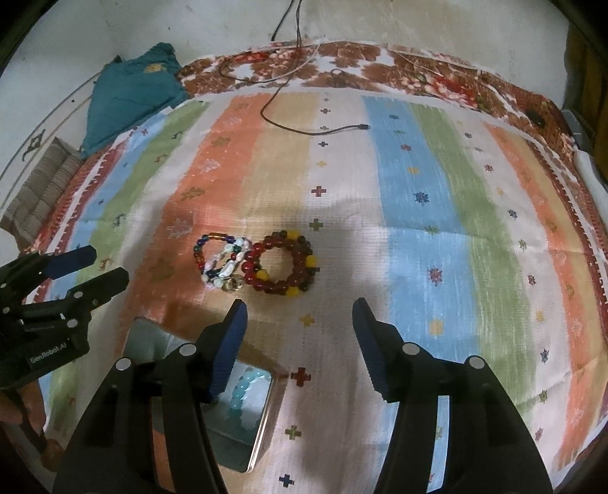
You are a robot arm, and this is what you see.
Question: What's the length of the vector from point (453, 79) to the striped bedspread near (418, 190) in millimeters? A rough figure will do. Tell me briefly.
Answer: I'd say 593 mm.

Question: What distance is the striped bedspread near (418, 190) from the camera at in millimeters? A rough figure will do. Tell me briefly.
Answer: That's 295 mm.

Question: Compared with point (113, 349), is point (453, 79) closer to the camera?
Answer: No

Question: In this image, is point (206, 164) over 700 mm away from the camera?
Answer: No

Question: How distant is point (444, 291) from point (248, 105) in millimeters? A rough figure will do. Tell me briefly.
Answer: I'd say 526 mm.

